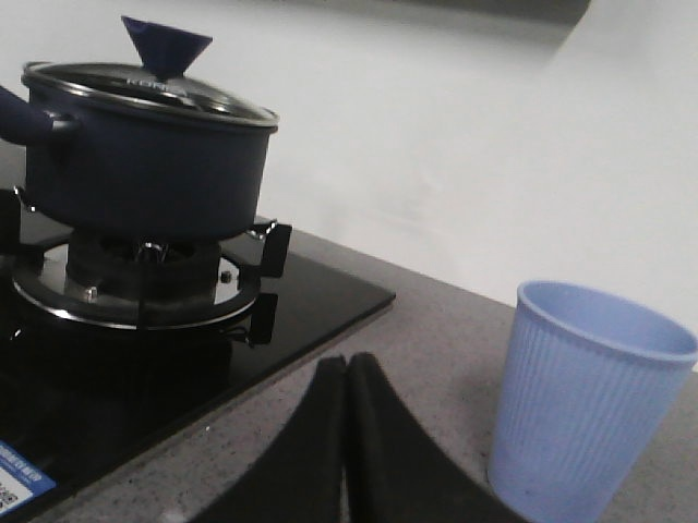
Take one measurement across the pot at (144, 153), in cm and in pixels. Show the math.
Physical size: about 14.0 cm
Edges: (111, 233), (156, 24)
Size in the image = sqrt((156 - 111)^2 + (233 - 24)^2) = 214 px
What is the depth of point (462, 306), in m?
0.529
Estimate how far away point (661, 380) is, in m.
0.223
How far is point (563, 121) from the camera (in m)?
0.512
